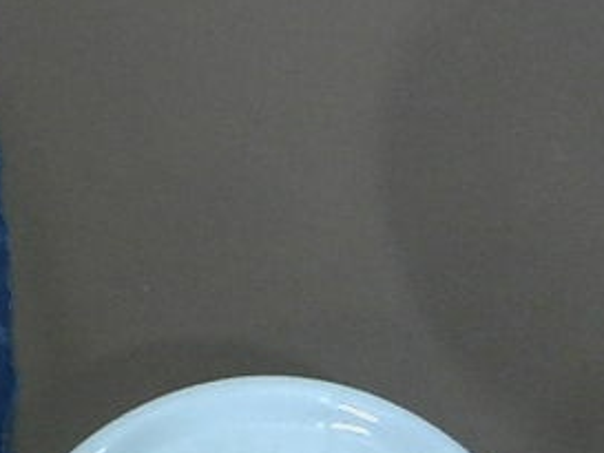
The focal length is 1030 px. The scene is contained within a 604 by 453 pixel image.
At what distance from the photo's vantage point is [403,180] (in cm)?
21.7

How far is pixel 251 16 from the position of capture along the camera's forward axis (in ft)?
0.704

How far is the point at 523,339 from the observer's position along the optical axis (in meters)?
0.218

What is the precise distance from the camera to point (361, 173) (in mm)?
216

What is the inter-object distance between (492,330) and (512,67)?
2.19 inches

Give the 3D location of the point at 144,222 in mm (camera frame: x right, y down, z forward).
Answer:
(-32, -1, 208)

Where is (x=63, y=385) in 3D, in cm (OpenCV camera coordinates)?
(-4.7, 3.1, 20.3)

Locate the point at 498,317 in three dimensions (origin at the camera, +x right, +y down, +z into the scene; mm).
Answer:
(40, 18, 217)

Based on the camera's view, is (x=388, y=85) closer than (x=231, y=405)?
No

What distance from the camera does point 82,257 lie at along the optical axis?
0.206 metres

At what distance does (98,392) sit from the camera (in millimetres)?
204

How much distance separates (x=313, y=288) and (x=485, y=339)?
37 mm

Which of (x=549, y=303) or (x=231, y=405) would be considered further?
(x=549, y=303)

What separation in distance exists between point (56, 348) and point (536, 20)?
0.401 feet

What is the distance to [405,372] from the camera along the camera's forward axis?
0.214 metres

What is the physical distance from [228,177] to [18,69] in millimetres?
49

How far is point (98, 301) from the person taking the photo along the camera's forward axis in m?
0.206

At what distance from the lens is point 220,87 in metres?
0.213

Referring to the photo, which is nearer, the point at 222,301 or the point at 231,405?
the point at 231,405

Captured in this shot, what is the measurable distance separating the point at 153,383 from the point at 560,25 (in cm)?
11.5
